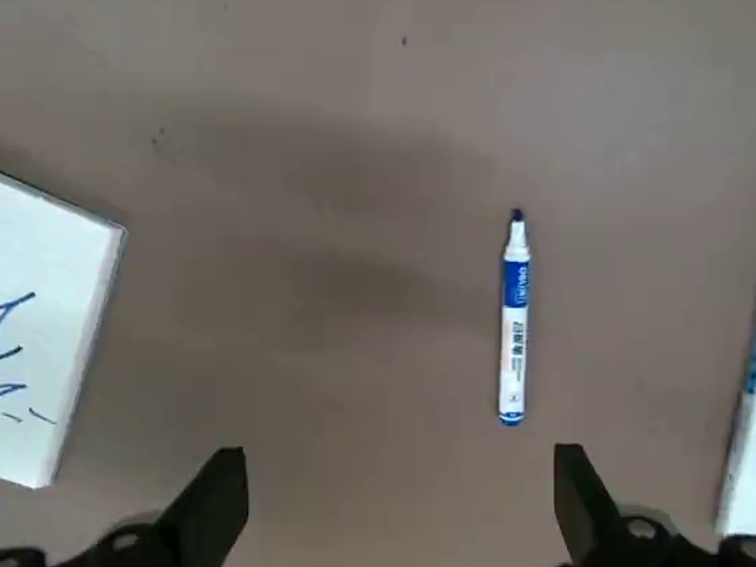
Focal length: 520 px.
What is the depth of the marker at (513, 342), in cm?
32.7
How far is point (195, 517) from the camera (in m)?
0.11
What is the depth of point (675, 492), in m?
0.34
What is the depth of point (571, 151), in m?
0.30
